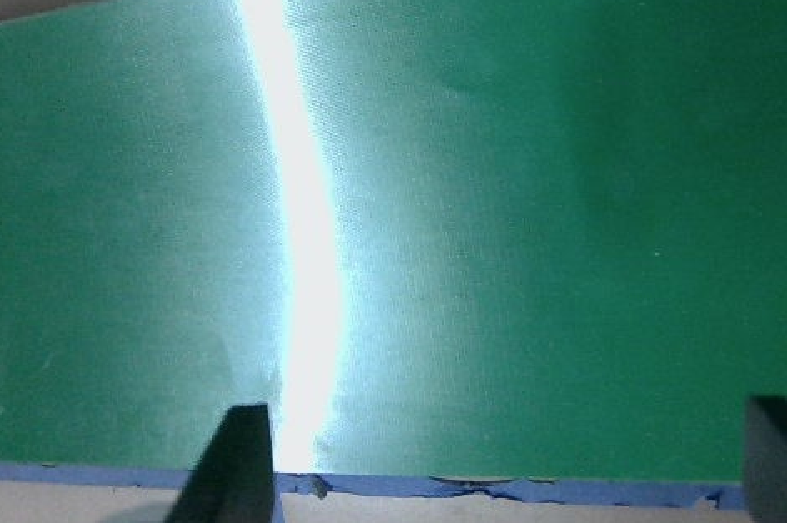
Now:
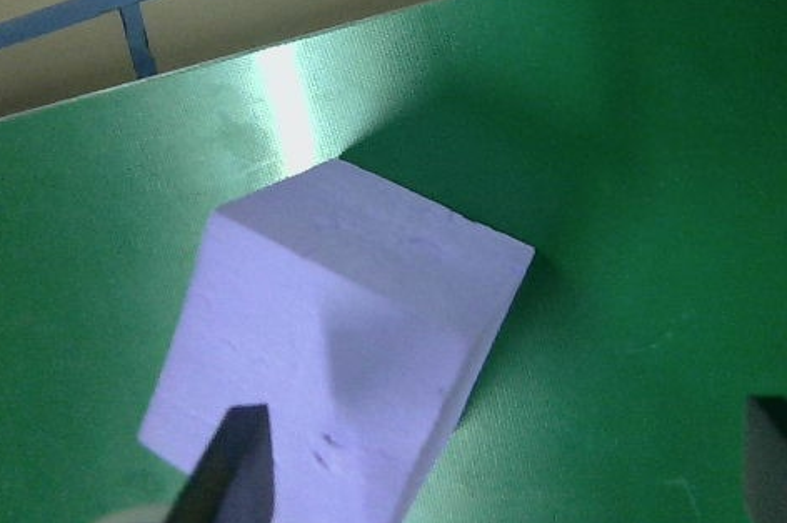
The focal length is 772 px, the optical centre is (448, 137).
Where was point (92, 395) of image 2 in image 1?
[98, 304]
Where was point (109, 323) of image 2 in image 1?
[120, 233]
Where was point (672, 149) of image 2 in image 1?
[703, 89]
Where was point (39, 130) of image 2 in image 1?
[64, 34]
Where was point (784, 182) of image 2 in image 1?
out of view
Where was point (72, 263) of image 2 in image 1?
[88, 171]
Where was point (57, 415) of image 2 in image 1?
[61, 322]
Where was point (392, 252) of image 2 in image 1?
moved
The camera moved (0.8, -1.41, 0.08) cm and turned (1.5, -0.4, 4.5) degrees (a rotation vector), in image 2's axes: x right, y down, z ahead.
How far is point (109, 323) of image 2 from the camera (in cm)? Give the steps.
Same point in image 1: (120, 233)
Lens distortion: small
Without the rotation = (120, 233) rotated by (-1.5, 0.4, -4.5) degrees = (134, 279)
Disparity in y = 279 - 323 = -44 px
Pixels from centre = 279 - 137 = 142 px
Depth = (focal length * move down - pixels from centre * move ahead) / disparity = (772 * (-1.41) - 142 * 0.08) / (-44) = (-1088.52 - 11.36) / (-44) = -1099.88 / (-44) = 25.0 cm
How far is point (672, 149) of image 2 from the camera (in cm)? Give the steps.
Same point in image 1: (703, 89)
Lens distortion: small
Without the rotation = (703, 89) rotated by (-1.5, 0.4, -4.5) degrees = (705, 89)
Disparity in y = 89 - 149 = -60 px
Pixels from centre = 89 - 137 = -48 px
Depth = (focal length * move down - pixels from centre * move ahead) / disparity = (772 * (-1.41) - (-48) * 0.08) / (-60) = (-1088.52 - (-3.84)) / (-60) = -1084.68 / (-60) = 18.1 cm
